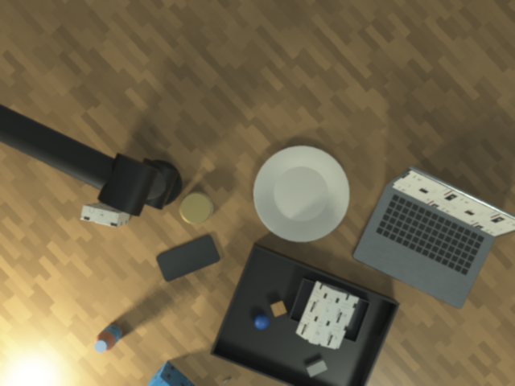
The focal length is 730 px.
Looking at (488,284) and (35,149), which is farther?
(488,284)

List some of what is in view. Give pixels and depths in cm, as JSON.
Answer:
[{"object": "box", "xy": [327, 315], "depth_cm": 182.4}, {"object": "phone", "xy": [187, 258], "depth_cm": 191.4}]

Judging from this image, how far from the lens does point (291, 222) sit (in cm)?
191.4

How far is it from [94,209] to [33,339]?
43.5 centimetres

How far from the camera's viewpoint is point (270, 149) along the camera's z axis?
1.916 m

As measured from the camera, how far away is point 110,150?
1.916m

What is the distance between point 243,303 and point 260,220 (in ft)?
0.732

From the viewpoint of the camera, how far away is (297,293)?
6.205 feet

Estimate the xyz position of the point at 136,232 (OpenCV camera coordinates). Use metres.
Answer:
(-0.319, 0.105, 1.921)

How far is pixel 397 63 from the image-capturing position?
75.22 inches

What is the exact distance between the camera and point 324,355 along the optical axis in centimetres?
192.5

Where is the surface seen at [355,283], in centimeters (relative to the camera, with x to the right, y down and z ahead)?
(25.6, 23.7, 191.0)

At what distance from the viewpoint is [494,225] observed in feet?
5.985

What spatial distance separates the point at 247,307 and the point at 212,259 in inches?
6.23

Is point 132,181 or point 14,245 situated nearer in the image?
point 132,181

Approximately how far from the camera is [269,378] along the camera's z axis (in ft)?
6.330

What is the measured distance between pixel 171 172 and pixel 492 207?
0.771 m
